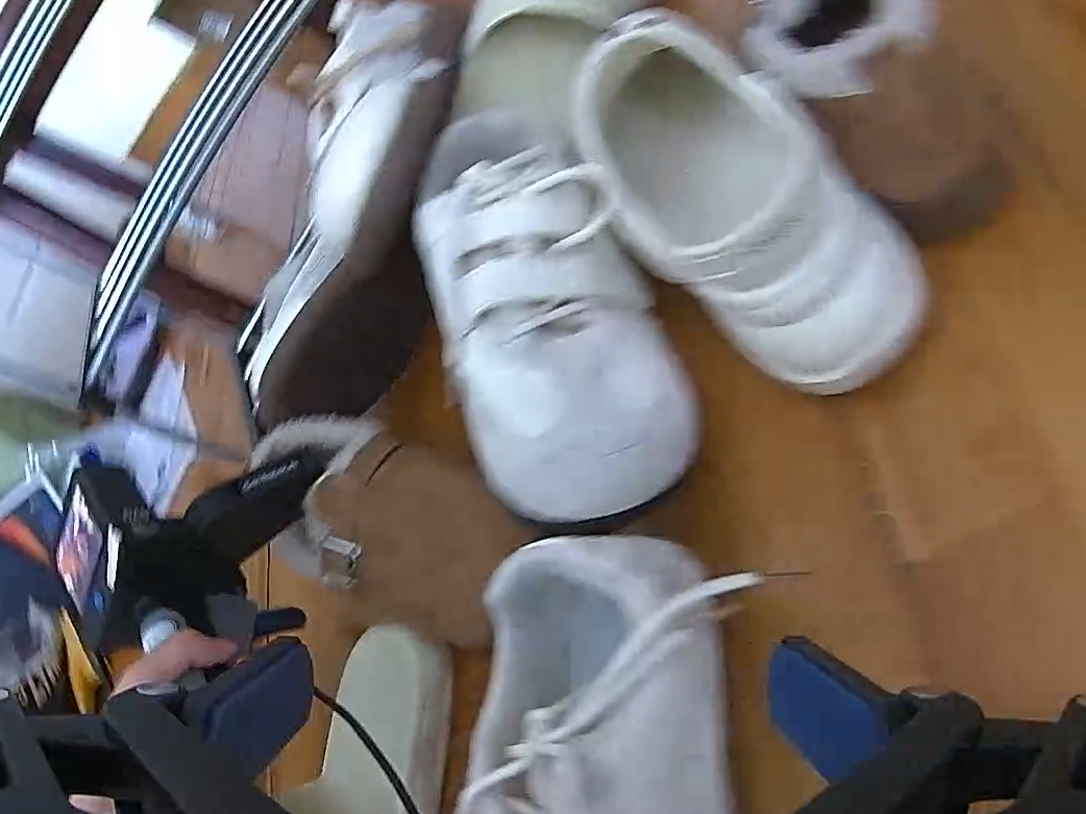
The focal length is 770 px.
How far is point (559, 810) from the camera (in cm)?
25.8
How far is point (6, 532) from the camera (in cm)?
90.5
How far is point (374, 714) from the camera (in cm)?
42.7
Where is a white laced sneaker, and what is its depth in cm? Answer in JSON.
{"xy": [573, 389], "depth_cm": 32.1}
